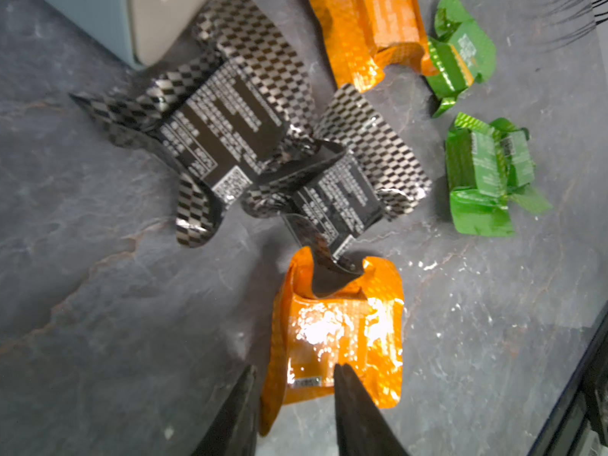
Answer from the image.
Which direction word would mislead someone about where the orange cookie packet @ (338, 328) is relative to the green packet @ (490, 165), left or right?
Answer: right
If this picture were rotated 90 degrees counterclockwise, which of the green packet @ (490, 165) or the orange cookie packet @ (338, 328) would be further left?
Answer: the green packet
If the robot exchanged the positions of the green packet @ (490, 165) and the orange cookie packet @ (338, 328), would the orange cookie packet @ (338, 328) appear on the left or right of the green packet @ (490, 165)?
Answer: right
